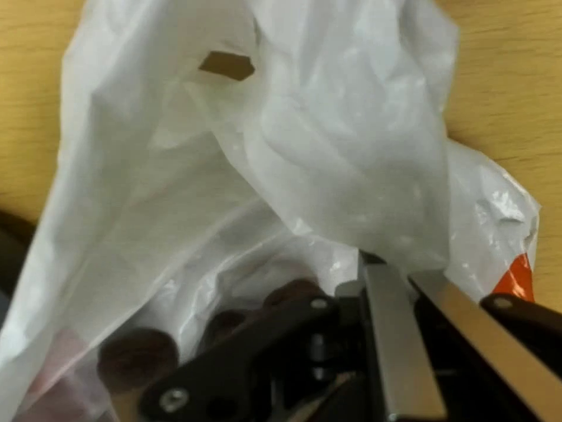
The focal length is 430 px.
**nearer the camera? pixel (29, 179) or pixel (324, 369)**
pixel (324, 369)

**Quick one: depth of pixel (481, 316) (centimetres)? A rough figure will do.**
10 cm

**Which one is deeper in the image, pixel (513, 343) or pixel (33, 179)?**
pixel (33, 179)

**How far is it from pixel (33, 179) over to pixel (391, 373) (centimetres)? A rough figure will do.**
21 cm

